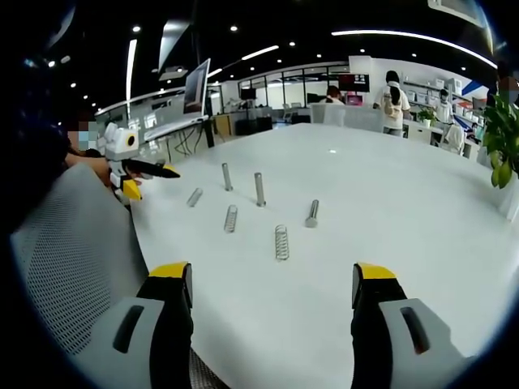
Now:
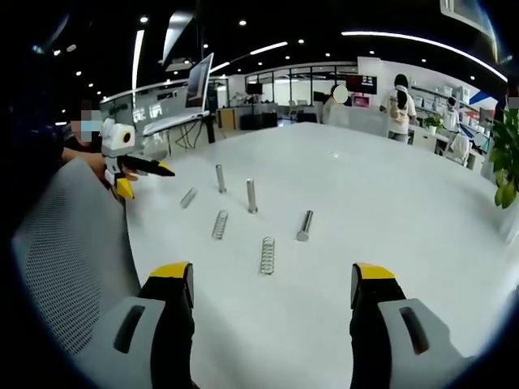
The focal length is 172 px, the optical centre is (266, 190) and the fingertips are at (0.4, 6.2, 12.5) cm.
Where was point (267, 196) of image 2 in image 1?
[273, 191]
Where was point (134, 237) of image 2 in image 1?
[142, 237]
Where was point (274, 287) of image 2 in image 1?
[286, 274]
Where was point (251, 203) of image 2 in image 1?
[260, 197]
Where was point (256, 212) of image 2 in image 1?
[265, 205]
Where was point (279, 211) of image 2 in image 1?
[286, 202]
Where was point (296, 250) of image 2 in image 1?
[307, 236]
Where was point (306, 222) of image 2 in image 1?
[313, 210]
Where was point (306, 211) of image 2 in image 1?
[312, 200]
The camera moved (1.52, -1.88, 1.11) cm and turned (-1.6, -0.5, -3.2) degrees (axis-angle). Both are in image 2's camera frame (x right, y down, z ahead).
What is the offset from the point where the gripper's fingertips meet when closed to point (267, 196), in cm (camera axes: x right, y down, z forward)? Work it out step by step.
Same point in image 1: (273, 191)
Lens distortion: small
Without the rotation = (273, 191) rotated by (1.6, 0.5, 3.2) degrees = (275, 187)
Disparity in y = 187 - 196 = -9 px, too small to triangulate
Depth ≈ 32.8 cm
Right of the camera = (x - centre x) × depth / focal length = (267 - 266) × 32.8 / 172 = 0.2 cm
Down from the camera = (y - centre y) × depth / focal length = (196 - 190) × 32.8 / 172 = 1.1 cm
Offset = (right, down, depth) - fingertips = (0.2, 1.1, 32.8) - (0.4, 6.2, 12.5) = (-0.2, -5.1, 20.3) cm
Would closing now pinch that exact spot? no
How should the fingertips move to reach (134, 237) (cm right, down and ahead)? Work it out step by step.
Same point in image 1: (142, 237)
Lens distortion: too large to triangulate
Depth ≈ 22.9 cm
Right of the camera ≈ -23.3 cm
Down from the camera ≈ 8.2 cm
Offset = (right, down, depth) - fingertips = (-23.3, 8.2, 22.9) - (0.4, 6.2, 12.5) = (-23.7, 2.0, 10.4) cm
Would closing now pinch that exact spot? no
